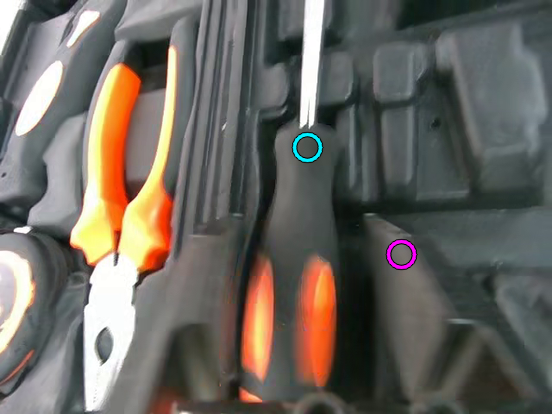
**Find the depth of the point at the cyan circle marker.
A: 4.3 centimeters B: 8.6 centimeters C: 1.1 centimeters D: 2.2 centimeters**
B

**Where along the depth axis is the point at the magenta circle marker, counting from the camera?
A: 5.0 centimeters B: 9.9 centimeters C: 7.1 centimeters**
C

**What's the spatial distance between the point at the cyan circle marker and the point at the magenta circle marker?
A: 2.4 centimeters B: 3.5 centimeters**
B

